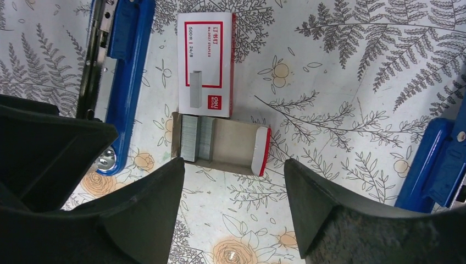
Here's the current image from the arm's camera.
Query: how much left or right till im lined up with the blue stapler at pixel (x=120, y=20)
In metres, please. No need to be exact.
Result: Left: 0.08 metres
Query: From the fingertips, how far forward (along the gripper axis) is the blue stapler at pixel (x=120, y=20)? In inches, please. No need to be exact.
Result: Around 3 inches
